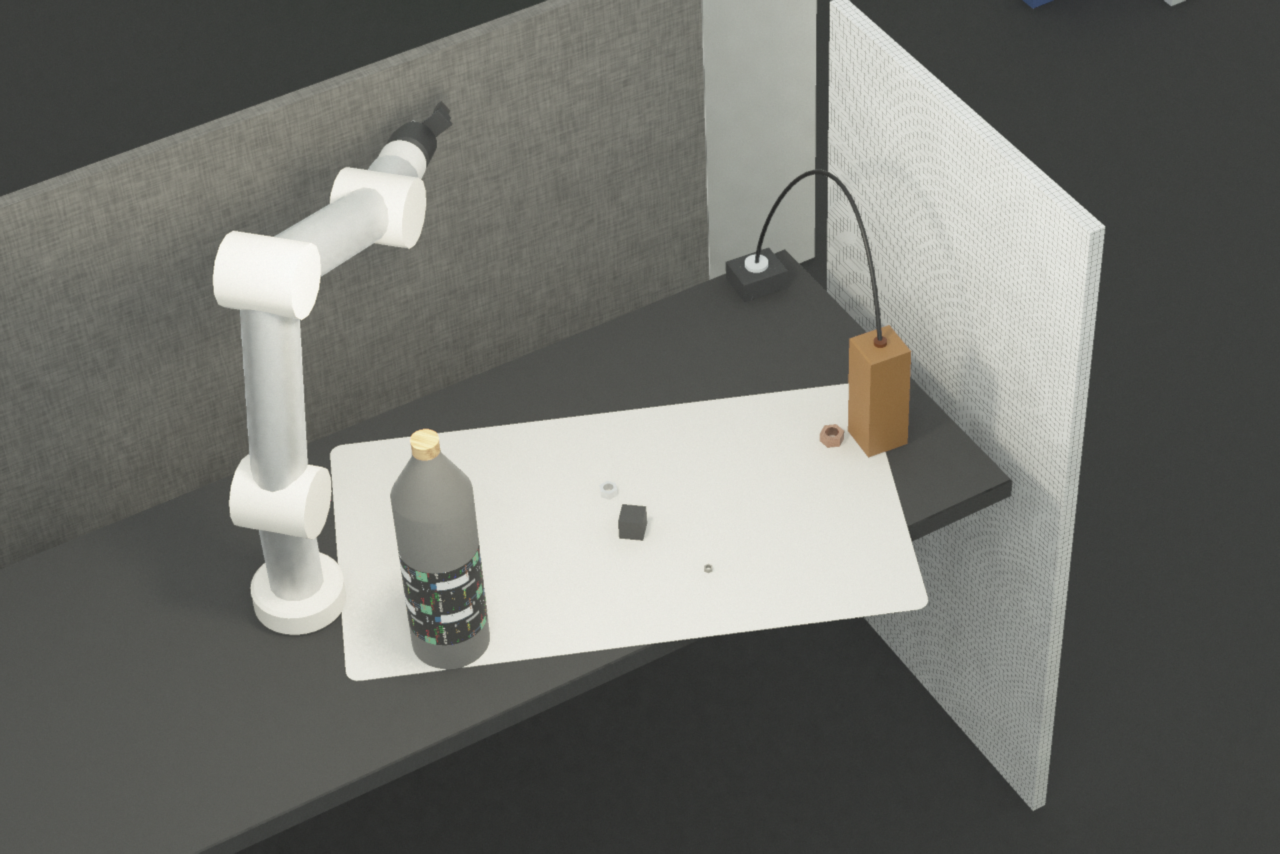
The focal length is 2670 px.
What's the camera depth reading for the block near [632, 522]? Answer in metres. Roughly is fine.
3.1m
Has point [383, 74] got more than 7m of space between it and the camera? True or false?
false
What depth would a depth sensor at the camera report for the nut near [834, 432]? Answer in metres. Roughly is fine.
3.2m
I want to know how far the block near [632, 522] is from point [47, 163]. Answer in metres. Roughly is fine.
2.0m
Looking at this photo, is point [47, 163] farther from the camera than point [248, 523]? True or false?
true
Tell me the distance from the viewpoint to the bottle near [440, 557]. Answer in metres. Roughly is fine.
2.8m
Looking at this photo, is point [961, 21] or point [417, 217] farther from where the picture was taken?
point [961, 21]
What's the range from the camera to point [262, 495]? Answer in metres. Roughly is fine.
2.9m
